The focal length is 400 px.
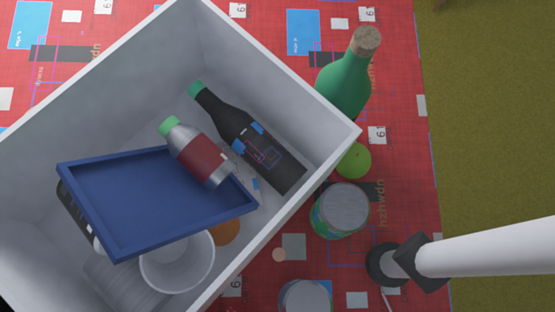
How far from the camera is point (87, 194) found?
1.449 feet

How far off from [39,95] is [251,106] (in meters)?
0.375

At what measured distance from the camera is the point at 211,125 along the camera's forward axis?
2.306 feet

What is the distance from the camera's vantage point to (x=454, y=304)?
55.83 inches

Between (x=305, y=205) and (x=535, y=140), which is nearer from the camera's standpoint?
(x=305, y=205)

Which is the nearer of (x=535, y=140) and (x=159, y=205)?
(x=159, y=205)

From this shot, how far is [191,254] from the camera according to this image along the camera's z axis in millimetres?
543

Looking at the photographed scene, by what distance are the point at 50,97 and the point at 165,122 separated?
0.437ft

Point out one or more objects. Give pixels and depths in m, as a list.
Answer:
- coin (279, 254): 0.646 m
- can (340, 211): 0.563 m
- tray (148, 200): 0.474 m
- cup (179, 264): 0.541 m

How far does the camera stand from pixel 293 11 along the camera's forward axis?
30.88 inches

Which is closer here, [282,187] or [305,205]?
[282,187]

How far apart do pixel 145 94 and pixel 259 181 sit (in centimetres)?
23.0

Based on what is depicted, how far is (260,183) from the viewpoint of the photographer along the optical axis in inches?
26.68

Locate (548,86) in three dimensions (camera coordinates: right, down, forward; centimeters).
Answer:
(115.7, -29.8, 169.9)

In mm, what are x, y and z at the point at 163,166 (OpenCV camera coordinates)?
(-152, 14, 529)

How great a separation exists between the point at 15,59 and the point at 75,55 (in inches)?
4.18

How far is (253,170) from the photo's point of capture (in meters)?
0.668

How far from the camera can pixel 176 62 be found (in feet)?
2.064
